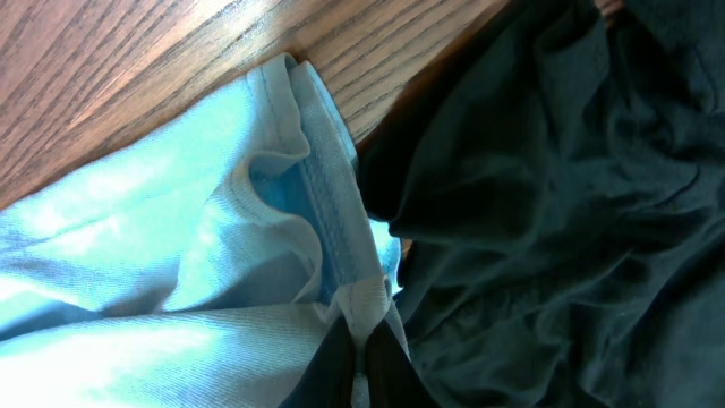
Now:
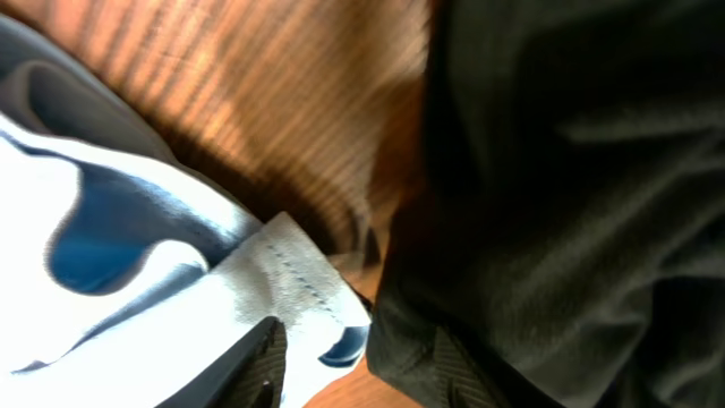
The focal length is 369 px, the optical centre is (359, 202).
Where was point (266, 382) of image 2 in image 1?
on the gripper
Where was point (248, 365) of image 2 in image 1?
on the gripper
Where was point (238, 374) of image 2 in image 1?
on the gripper
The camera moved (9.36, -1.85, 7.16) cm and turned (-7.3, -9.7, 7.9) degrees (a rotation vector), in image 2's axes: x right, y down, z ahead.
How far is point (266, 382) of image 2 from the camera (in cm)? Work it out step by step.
In image 1: it moves with the camera, so can't triangulate
Depth by eye ≈ 8.0 cm
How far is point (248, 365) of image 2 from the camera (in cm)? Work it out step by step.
In image 1: it moves with the camera, so can't triangulate
Depth by eye ≈ 6.8 cm
